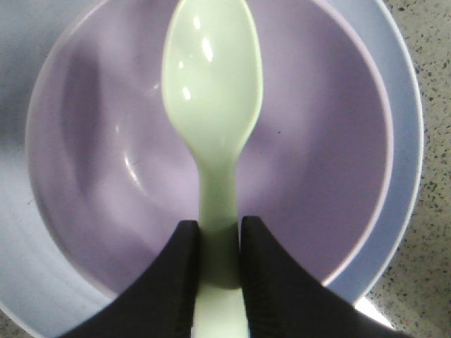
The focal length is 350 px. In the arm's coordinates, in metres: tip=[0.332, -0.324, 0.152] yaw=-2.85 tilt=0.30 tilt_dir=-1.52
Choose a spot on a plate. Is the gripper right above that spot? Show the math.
Plate: at (33, 256)
Going straight down, the gripper lands at: (218, 240)
Offset right in the picture: about -0.082 m
Offset up in the picture: about -0.024 m
Picture right, in the arm's axes = (cos(yaw), sin(yaw)) = (cos(-2.85), sin(-2.85)) = (-0.958, -0.287)
Picture up, in the arm's axes = (-sin(yaw), cos(yaw)) = (0.287, -0.958)
Move = offset right * picture right + offset up * picture up = -0.082 * (-0.958, -0.287) + (-0.024) * (0.287, -0.958) = (0.072, 0.047) m
New position = tip + move = (0.332, -0.324) + (0.072, 0.047) = (0.404, -0.277) m
Length of the move = sqrt(0.072^2 + 0.047^2) = 0.086 m
Lined up (within 0.02 m)? 0.086 >= 0.02, so no
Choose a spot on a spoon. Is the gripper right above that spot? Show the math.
Spoon: at (212, 74)
Going straight down, the gripper lands at: (218, 240)
Offset right in the picture: about -0.003 m
Offset up in the picture: about 0.057 m
Picture right, in the arm's axes = (cos(yaw), sin(yaw)) = (cos(-2.85), sin(-2.85)) = (-0.958, -0.287)
Picture up, in the arm's axes = (-sin(yaw), cos(yaw)) = (0.287, -0.958)
Move = offset right * picture right + offset up * picture up = -0.003 * (-0.958, -0.287) + 0.057 * (0.287, -0.958) = (0.019, -0.054) m
New position = tip + move = (0.332, -0.324) + (0.019, -0.054) = (0.351, -0.378) m
Length of the move = sqrt(0.019^2 + (-0.054)^2) = 0.057 m
Lined up (within 0.02 m)? 0.057 >= 0.02, so no
